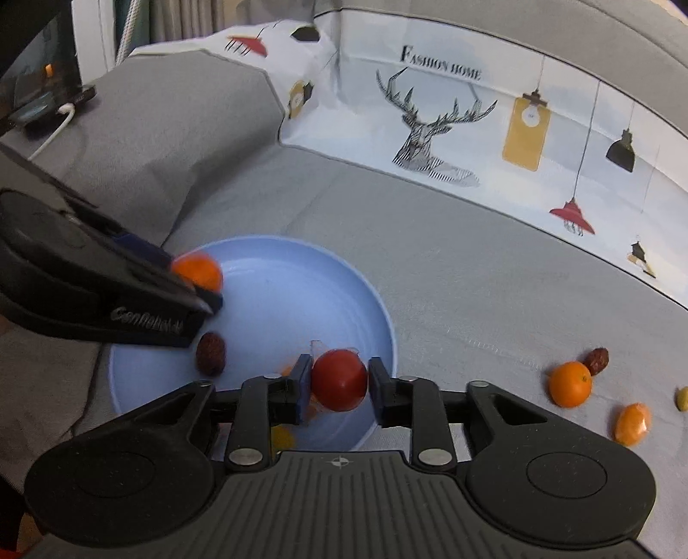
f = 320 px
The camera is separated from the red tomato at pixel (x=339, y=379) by 5 inches.
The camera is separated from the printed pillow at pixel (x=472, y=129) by 16 inches.
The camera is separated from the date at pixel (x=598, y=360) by 8 inches.
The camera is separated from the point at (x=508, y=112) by 15 inches.
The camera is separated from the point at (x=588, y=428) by 7 inches.
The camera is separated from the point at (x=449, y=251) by 12 inches.
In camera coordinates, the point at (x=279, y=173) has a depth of 15 inches.
